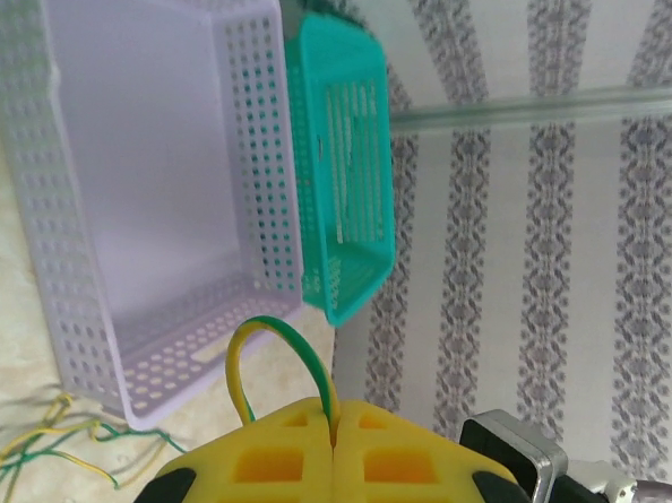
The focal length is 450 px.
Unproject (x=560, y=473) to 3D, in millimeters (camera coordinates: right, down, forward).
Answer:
(95, 93, 185)

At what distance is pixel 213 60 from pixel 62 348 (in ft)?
1.067

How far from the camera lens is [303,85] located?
1.497 ft

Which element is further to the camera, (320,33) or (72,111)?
(320,33)

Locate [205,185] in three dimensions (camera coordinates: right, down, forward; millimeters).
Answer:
(-139, -69, 471)

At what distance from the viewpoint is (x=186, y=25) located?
0.438 m

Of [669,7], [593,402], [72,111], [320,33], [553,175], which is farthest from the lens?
[553,175]

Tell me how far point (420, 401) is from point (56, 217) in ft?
2.216

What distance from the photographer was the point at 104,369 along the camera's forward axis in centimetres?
29.8

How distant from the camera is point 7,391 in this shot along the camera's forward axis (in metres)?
0.299

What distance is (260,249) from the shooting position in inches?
20.28

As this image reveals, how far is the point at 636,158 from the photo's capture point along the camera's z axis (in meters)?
0.705

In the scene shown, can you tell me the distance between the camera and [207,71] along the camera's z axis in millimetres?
468

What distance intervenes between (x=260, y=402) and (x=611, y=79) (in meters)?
0.705

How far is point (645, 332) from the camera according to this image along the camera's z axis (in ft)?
2.196

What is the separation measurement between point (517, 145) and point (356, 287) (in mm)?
403

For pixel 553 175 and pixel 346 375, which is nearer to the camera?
pixel 553 175

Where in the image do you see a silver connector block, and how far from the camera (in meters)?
(518, 447), 0.191 meters
